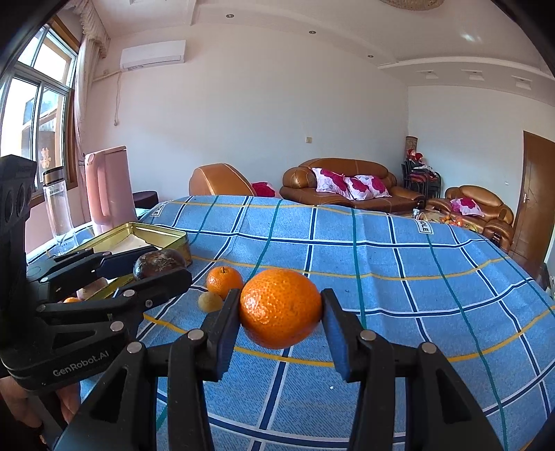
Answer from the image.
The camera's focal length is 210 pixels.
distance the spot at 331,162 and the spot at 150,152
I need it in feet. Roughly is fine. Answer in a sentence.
They're about 8 ft apart.
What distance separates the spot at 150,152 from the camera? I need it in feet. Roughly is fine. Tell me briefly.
Roughly 6 ft.
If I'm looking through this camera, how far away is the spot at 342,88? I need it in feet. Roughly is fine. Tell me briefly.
Maybe 9 ft.
